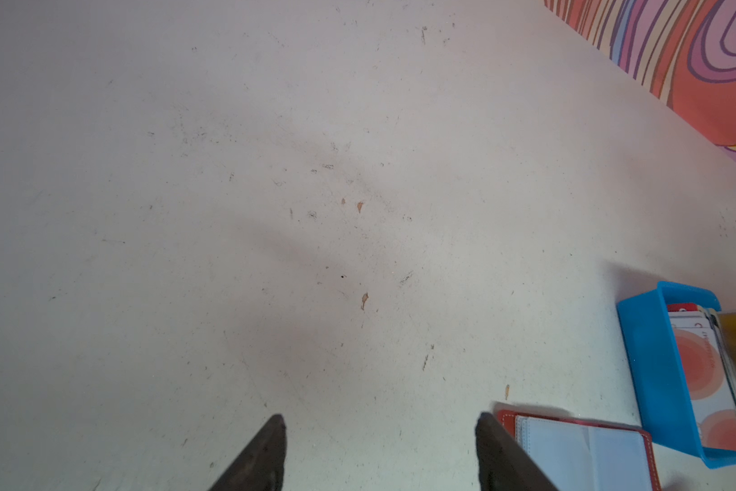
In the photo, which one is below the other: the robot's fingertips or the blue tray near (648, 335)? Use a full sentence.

The robot's fingertips appear below the blue tray near (648, 335) in the photo.

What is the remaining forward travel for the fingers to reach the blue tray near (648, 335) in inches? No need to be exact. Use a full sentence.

Along the tool axis, the blue tray near (648, 335) sits beyond the tool tip by 5in.

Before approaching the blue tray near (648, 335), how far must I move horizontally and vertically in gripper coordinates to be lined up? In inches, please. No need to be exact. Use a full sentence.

The alignment correction needed for the blue tray near (648, 335) in the end effector's frame is 9in to the right and 3in down.

